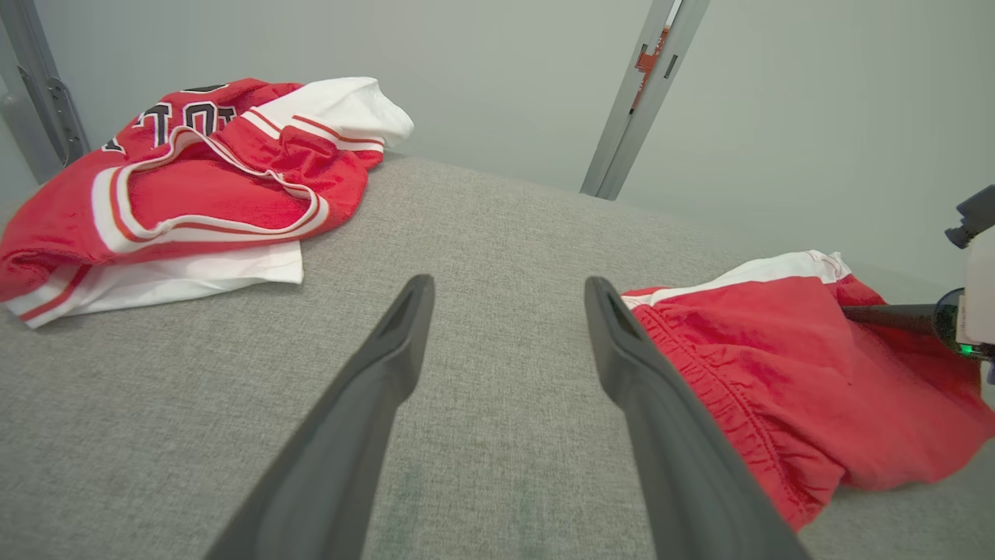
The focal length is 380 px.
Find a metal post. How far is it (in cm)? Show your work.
Location: (646, 93)
Edge pixels: (620, 85), (661, 103)
Size in pixels = √((661 - 620)² + (103 - 85)²) = 45 px
Actual size ≈ 7.7 cm
Distance from the camera = focal length · actual size / size in pixels = 380 · 7.7 / 45 = 65.0 cm
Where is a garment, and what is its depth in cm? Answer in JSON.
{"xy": [777, 374], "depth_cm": 17.3}
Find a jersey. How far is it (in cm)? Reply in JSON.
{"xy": [193, 187], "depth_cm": 22.3}
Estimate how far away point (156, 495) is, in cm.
12.9
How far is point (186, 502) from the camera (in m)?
0.130
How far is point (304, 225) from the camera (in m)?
0.227
